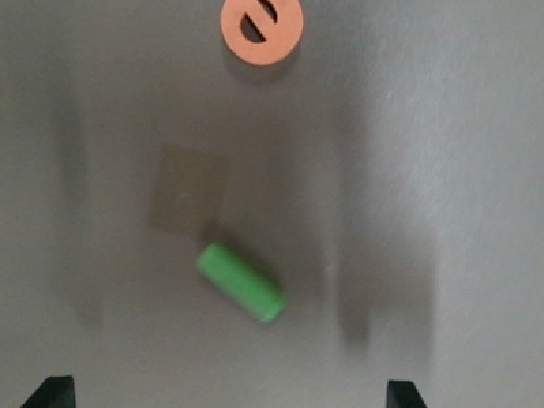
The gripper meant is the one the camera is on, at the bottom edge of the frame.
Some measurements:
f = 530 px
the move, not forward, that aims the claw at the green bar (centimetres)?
Right by 0.8 centimetres, up by 2.5 centimetres.

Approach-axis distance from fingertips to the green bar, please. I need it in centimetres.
1.6 centimetres.

